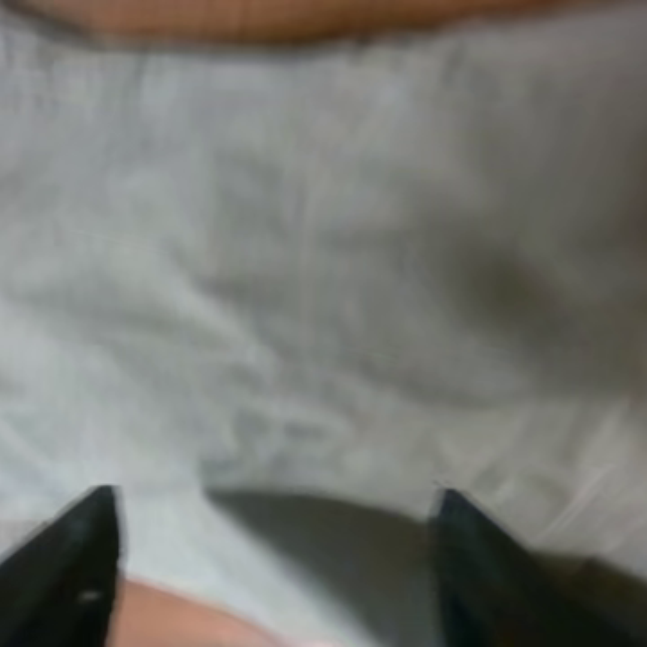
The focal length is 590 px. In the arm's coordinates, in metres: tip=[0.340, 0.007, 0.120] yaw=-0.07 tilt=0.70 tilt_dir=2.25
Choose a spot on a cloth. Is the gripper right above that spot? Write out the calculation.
Cloth: pixel (365, 407)
Going straight down, the gripper lands at: (462, 440)
Error right in the image: about -0.039 m
Error up in the image: about 0.010 m
Image right, in the arm's axes = (cos(yaw), sin(yaw)) = (cos(-0.07), sin(-0.07)) = (0.998, -0.070)
Image up, in the arm's axes = (-sin(yaw), cos(yaw)) = (0.070, 0.998)
Move = error right * image right + error up * image up = -0.039 * (0.998, -0.070) + 0.010 * (0.070, 0.998) = (-0.038, 0.013) m
Goal = tip + move = (0.340, 0.007) + (-0.038, 0.013) = (0.302, 0.020) m
Distance to move = sqrt((-0.038)^2 + 0.013^2) = 0.040 m
Lined up (within 0.02 m)? 0.040 >= 0.02, so no
